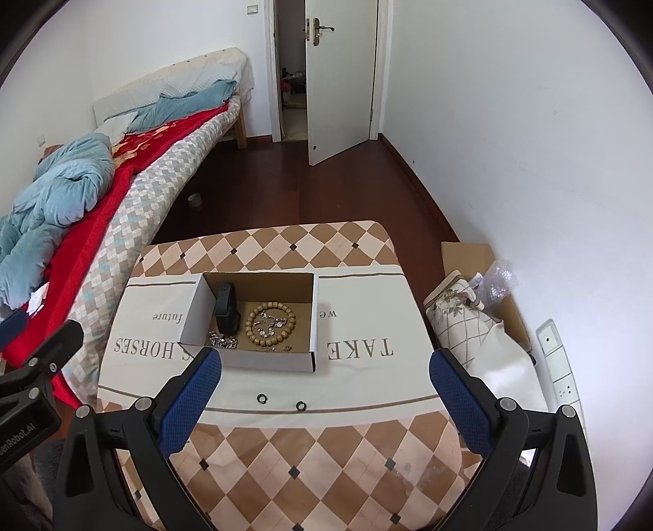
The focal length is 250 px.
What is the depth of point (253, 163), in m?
1.701
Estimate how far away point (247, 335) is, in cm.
36.4
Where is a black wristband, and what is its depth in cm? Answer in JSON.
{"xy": [227, 311], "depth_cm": 33.7}
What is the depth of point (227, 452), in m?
0.250
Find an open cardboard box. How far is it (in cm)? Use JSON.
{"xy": [269, 360], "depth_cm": 29.6}
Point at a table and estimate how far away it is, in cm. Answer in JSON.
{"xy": [310, 462], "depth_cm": 25.1}
